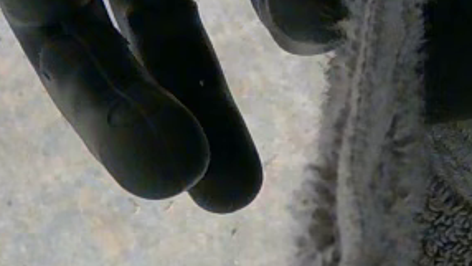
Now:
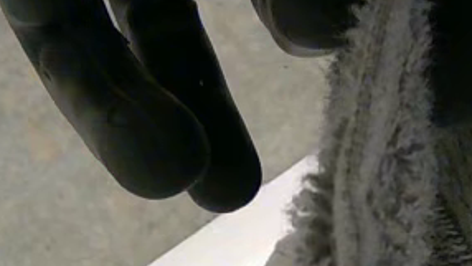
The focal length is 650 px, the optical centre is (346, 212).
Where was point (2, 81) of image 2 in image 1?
[79, 180]
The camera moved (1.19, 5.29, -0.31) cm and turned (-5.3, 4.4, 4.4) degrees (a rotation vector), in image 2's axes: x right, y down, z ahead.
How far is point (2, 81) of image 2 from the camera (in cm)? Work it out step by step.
Same point in image 1: (79, 180)
Lens distortion: small
With the camera's turn undone = (79, 180) rotated by (5.3, -4.4, -4.4) degrees = (12, 141)
Shift in y = 141 − 81 = 60 px
Pixels from centre = 141 − 212 = -71 px
Depth = (focal length × move down − pixels from centre × move ahead) ÷ shift = (650 × 5.29 − (-71) × (-0.31)) ÷ 60 = (3438.5 − 22.01) ÷ 60 = 3416.49 ÷ 60 = 56.9 cm
